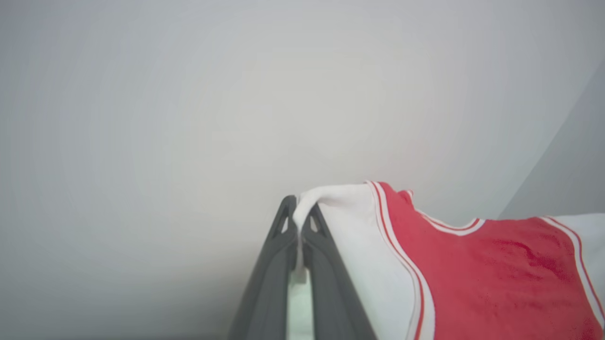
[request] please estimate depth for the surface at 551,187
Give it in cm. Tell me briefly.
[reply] In camera coordinates, the surface at 551,187 has a depth of 39.7 centimetres.
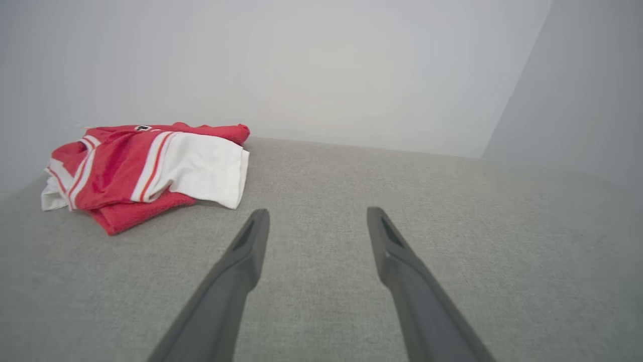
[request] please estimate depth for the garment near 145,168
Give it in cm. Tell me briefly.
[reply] In camera coordinates, the garment near 145,168 has a depth of 26.2 centimetres.
